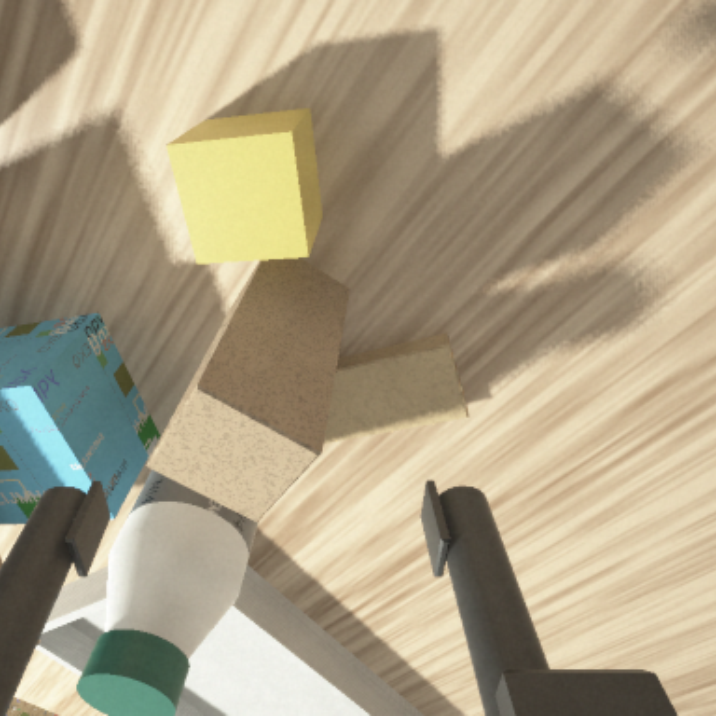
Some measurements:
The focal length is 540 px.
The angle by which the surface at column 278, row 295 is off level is 90°.
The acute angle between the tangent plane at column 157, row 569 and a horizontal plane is 68°.
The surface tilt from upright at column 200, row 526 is 0°.
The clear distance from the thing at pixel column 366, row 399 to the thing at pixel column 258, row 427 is 0.9 centimetres.
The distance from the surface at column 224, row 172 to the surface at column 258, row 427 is 7.9 centimetres.
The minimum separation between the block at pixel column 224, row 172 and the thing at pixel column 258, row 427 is 0.8 centimetres.
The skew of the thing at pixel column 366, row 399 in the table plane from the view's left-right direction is 18°.
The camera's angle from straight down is 34°.
